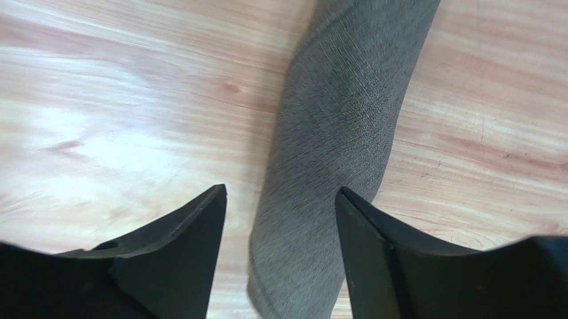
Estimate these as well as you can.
Q1. Is the napkin located at (337, 133) in excess of 10 inches from the lens? Return a boolean.
A1. False

Q2. Is the spot at (412, 72) in excess of 4 inches from the lens? Return a boolean.
A2. True

Q3. Is the spot at (460, 275) in excess of 3 inches from the lens? Return a boolean.
A3. False

Q4. Is the spot at (233, 207) in excess of 20 inches from the lens? Return a boolean.
A4. False

Q5. Is the spot at (235, 93) in excess of 3 inches from the lens? Return a boolean.
A5. True

Q6. Is the spot at (324, 80) in excess of 10 inches from the lens? Return a boolean.
A6. False

Q7. What distance separates the napkin located at (337, 133) from the spot at (129, 136)?
A7. ~5.1 inches

Q8. At what distance from the camera does the spot at (534, 195) appear?
A8. ~9.0 inches

